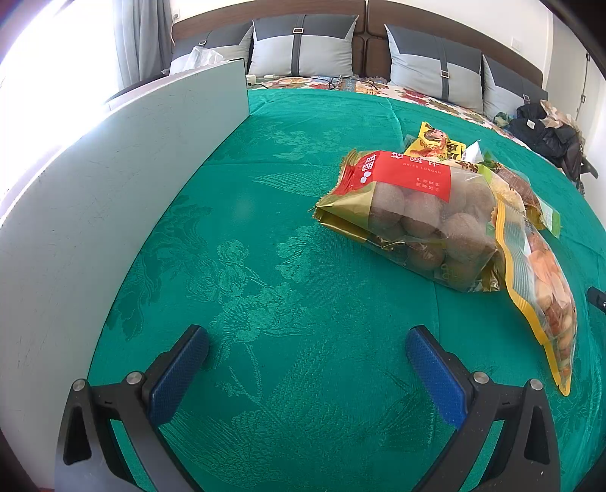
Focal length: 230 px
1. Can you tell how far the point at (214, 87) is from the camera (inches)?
7.8 in.
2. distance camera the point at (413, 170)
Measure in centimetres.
11.4 cm.
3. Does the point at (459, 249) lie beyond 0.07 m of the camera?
Yes.
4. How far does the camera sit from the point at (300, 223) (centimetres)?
16.3 cm.
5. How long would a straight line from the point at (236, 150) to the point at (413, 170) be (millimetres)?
199 mm.
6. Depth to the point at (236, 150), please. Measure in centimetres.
23.5 cm.
